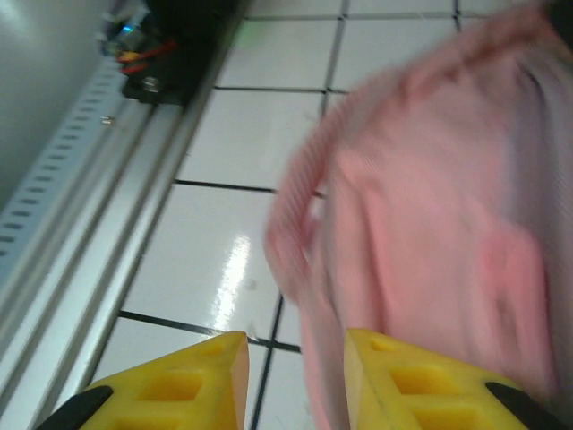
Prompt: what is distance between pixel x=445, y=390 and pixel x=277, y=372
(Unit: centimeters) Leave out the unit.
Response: 13.6

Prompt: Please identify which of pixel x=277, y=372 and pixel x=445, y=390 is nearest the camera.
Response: pixel x=445, y=390

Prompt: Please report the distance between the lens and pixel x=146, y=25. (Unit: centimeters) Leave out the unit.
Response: 33.0

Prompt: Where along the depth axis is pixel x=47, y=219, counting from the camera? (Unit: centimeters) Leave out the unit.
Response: 26.4

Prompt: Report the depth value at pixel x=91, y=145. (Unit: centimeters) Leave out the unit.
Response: 29.7

